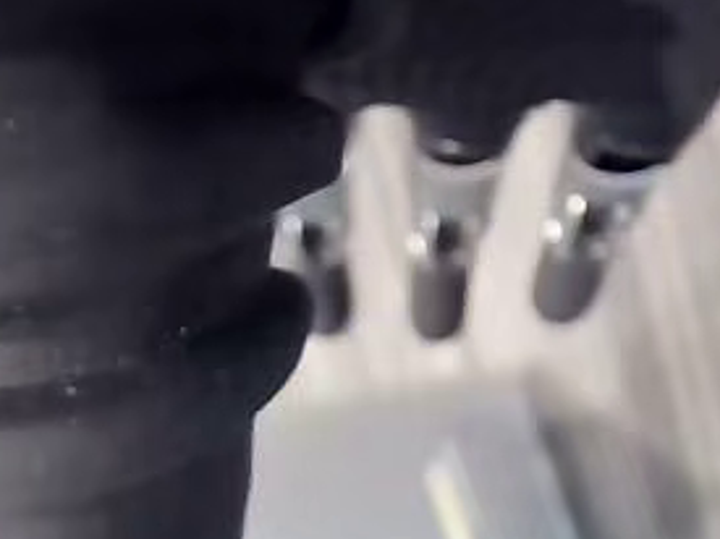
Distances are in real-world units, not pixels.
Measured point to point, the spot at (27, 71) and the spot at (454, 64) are 0.05 m apart.
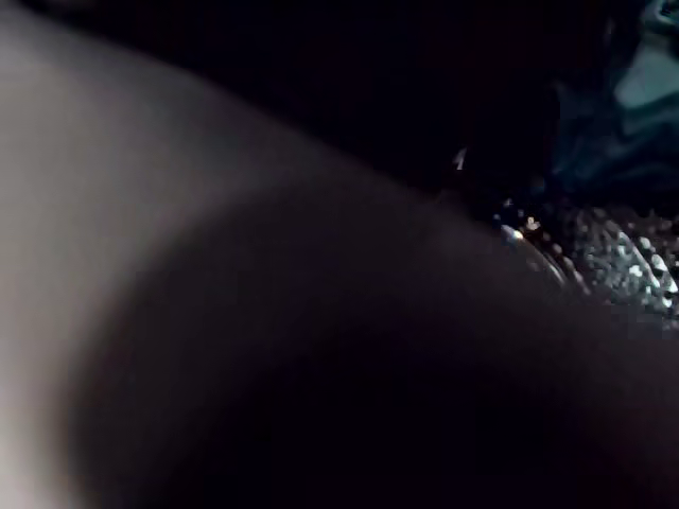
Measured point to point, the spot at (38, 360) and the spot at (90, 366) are 0.02 m apart.
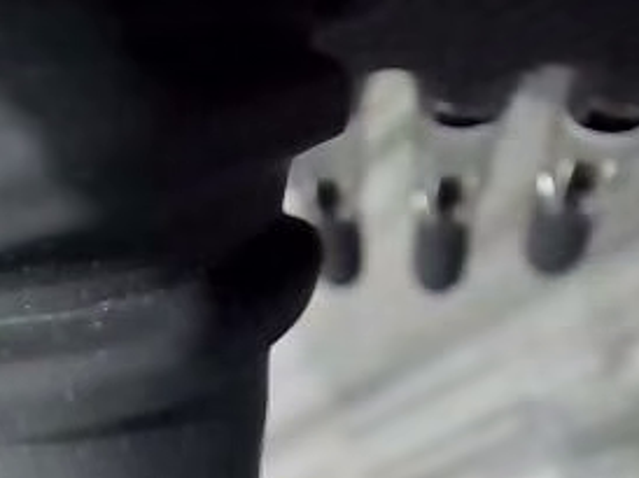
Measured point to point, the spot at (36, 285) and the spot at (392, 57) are 0.06 m apart.
